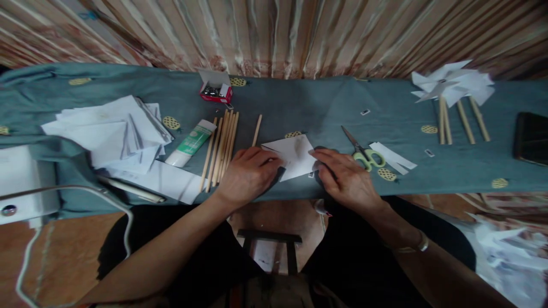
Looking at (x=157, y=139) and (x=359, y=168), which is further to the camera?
(x=157, y=139)

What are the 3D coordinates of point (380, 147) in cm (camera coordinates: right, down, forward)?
(23.5, -2.7, 29.0)

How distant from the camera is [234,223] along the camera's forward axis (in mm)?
655

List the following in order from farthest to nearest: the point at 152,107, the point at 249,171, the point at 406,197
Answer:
the point at 406,197 > the point at 152,107 > the point at 249,171

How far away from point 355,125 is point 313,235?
0.69 meters

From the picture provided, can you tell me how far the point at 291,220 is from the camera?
65.2cm

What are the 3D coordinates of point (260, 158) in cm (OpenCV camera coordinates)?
(-1.4, 0.2, 20.6)

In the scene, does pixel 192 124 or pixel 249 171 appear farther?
pixel 192 124

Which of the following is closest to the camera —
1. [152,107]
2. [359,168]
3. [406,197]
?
[359,168]

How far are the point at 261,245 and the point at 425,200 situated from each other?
946 mm

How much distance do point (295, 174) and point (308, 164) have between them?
0.04 metres

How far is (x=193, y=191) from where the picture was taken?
0.24m

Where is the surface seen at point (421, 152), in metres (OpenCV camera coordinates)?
(0.331, -0.013, 0.299)

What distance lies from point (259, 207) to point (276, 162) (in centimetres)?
54.2

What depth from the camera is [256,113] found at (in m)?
0.28

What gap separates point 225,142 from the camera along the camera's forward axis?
265 mm

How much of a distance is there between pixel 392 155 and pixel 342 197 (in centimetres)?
18.9

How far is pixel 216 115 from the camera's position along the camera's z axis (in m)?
0.28

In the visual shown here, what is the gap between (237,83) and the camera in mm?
293

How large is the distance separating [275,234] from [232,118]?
2.289 ft

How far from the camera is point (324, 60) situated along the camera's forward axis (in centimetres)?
52.2

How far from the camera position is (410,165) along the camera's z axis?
0.29 m
